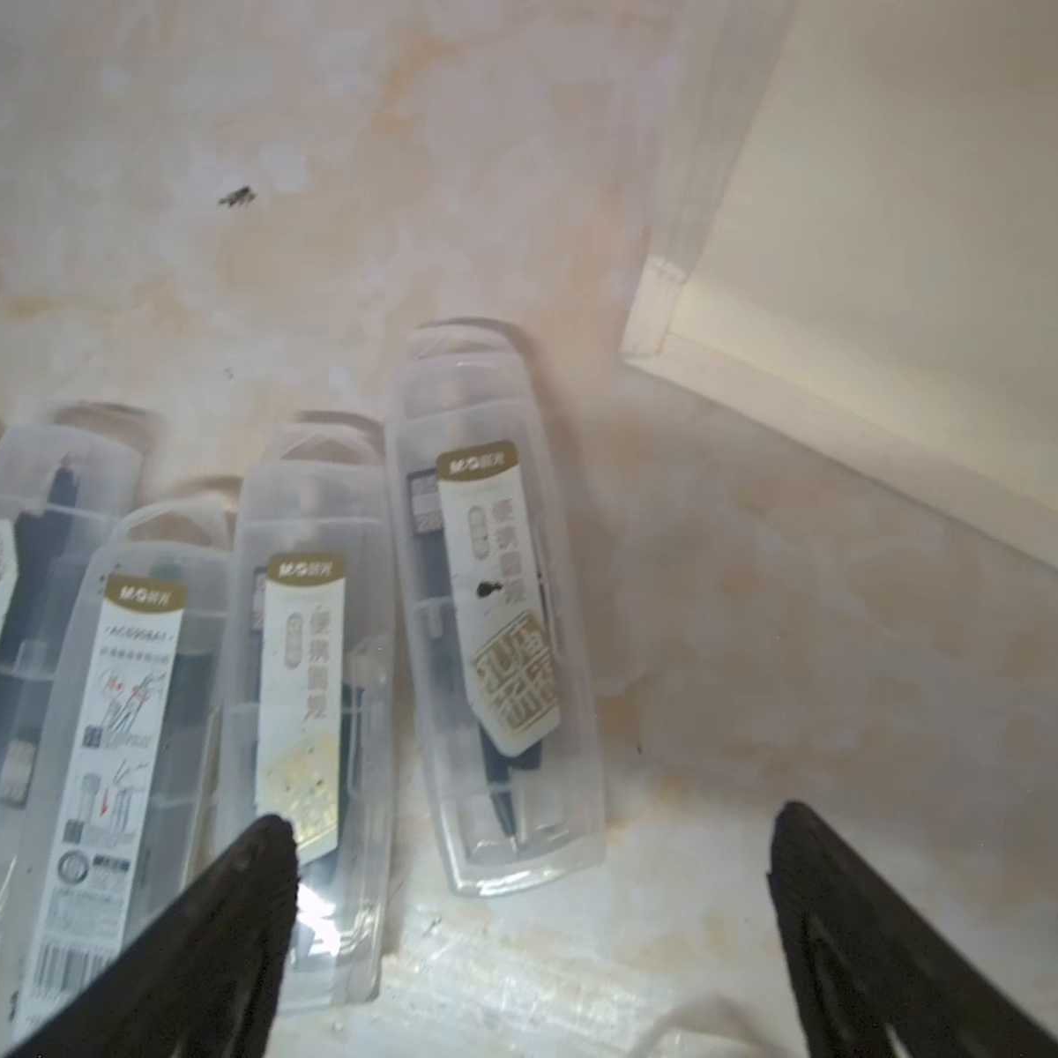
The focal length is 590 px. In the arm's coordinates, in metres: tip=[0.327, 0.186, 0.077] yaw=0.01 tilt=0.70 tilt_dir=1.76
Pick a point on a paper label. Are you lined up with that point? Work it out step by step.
Paper label: pixel (116, 740)
Where the gripper would land if lowered straight down: (571, 772)
Error right in the image ≈ -0.120 m
Error up in the image ≈ 0.006 m
Image right, in the arm's axes = (cos(yaw), sin(yaw)) = (cos(0.01), sin(0.01)) = (1.000, 0.010)
Image up, in the arm's axes = (-sin(yaw), cos(yaw)) = (-0.010, 1.000)
Move = error right · image right + error up · image up = -0.120 · (1.000, 0.010) + 0.006 · (-0.010, 1.000) = (-0.120, 0.005) m
Target = tip + move = (0.327, 0.186) + (-0.120, 0.005) = (0.207, 0.191) m
Length of the move = √((-0.120)² + 0.005²) = 0.120 m
Lined up (within 0.02 m)? 0.120 ≥ 0.02, so no
